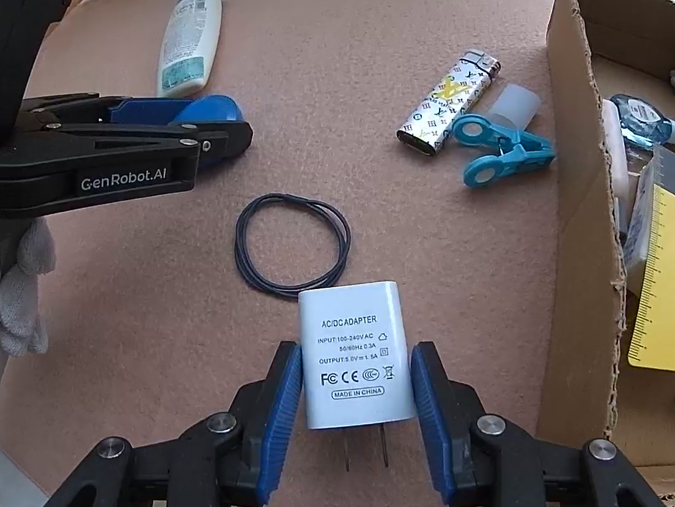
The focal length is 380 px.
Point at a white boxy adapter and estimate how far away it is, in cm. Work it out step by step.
Pixel: (351, 328)
Endpoints: (346, 286), (362, 424)
Span in pixels = √((362 - 346)² + (424 - 286)²) = 139 px
True span ≈ 4.4 cm
Distance from the camera = focal length × true span / span in pixels = 380 × 4.4 / 139 = 12.0 cm
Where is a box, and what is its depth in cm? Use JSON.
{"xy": [616, 35], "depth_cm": 17.1}
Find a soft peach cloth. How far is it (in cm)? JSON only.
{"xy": [341, 27], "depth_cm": 23.1}
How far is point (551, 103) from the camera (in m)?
0.186
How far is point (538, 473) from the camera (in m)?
0.059
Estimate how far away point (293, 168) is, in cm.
19.1
